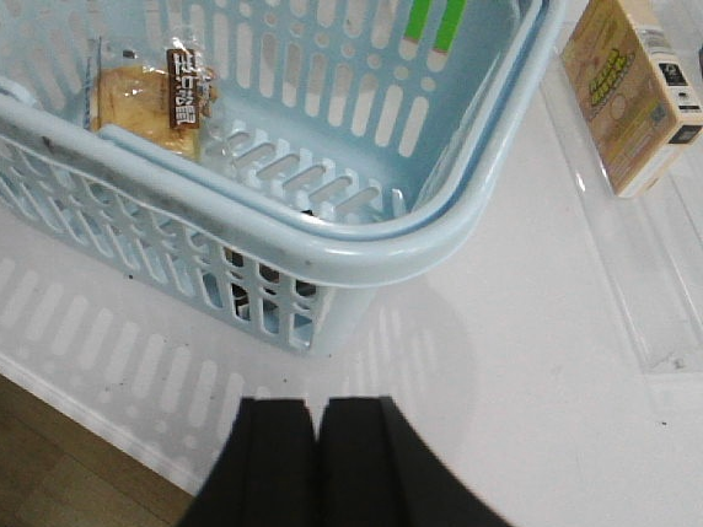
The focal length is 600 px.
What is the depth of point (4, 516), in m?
1.033
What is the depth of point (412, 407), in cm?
38.1
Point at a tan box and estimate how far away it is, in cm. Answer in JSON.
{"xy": [638, 103], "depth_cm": 43.8}
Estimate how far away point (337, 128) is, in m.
0.450
